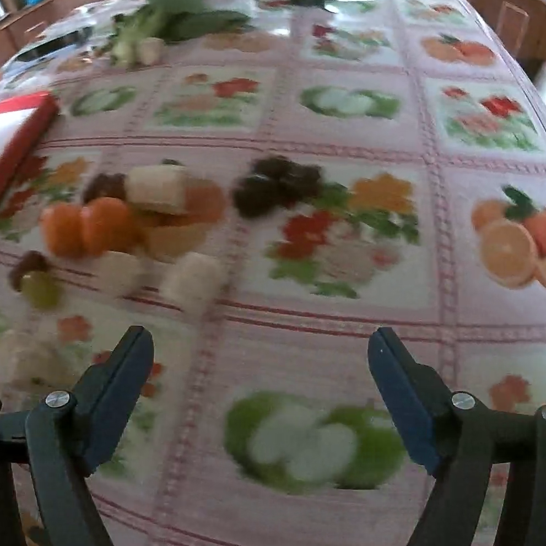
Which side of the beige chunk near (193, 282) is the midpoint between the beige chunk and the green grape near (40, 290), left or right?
left
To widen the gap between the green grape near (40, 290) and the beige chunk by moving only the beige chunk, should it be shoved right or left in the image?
right
